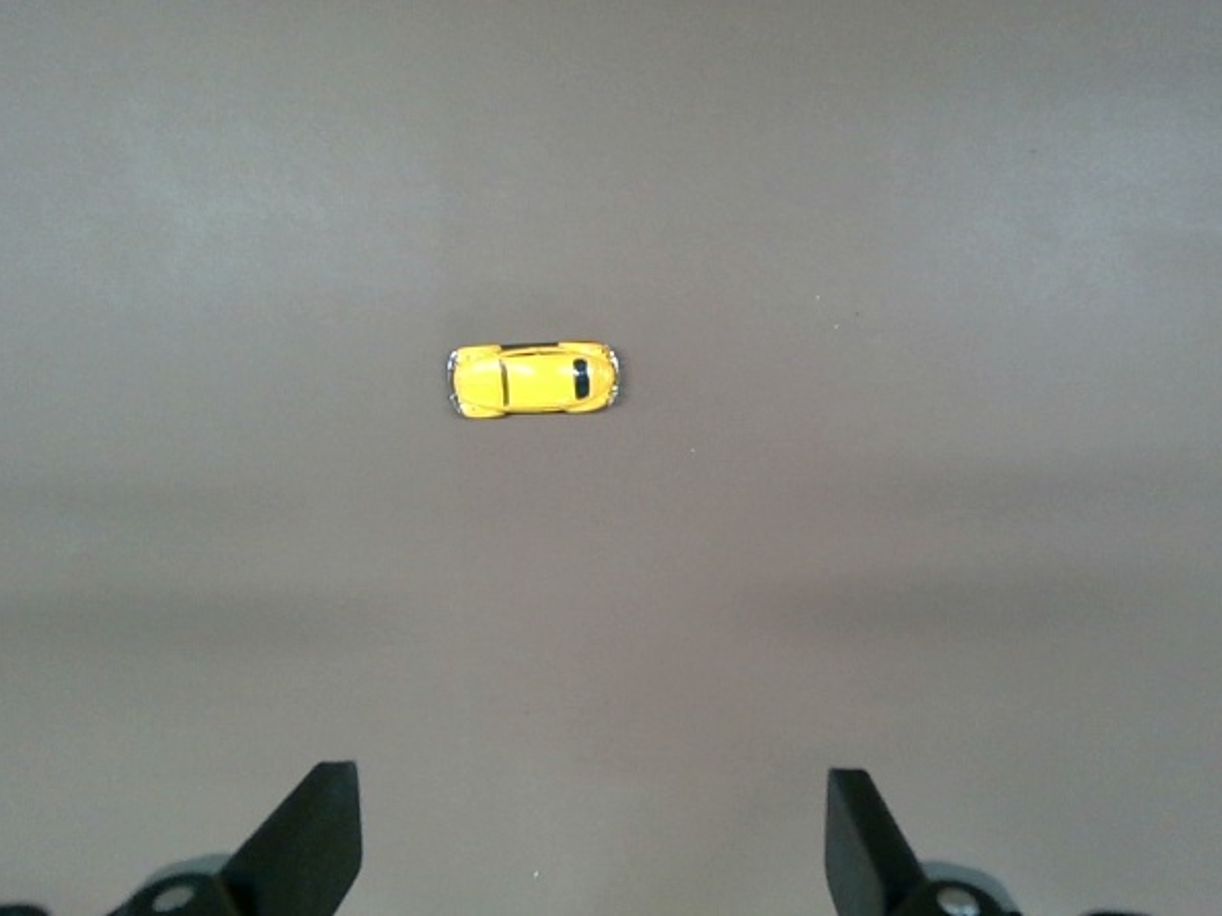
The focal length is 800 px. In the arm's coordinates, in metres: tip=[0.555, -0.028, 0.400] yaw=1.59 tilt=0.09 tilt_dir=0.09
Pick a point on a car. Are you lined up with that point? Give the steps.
Car: at (526, 378)
Where the gripper would land: (626, 463)
Gap right in the picture ≈ -0.063 m
Gap up in the picture ≈ 0.062 m
Picture right, in the arm's axes = (cos(yaw), sin(yaw)) = (cos(1.59), sin(1.59)) = (-0.019, 1.000)
Picture up, in the arm's axes = (-sin(yaw), cos(yaw)) = (-1.000, -0.019)
Move = gap right × picture right + gap up × picture up = -0.063 × (-0.019, 1.000) + 0.062 × (-1.000, -0.019) = (-0.061, -0.064) m
New position = tip + move = (0.555, -0.028) + (-0.061, -0.064) = (0.494, -0.092) m
Length of the move = √((-0.061)² + (-0.064)²) = 0.088 m
Lined up (within 0.02 m)? 0.088 ≥ 0.02, so no
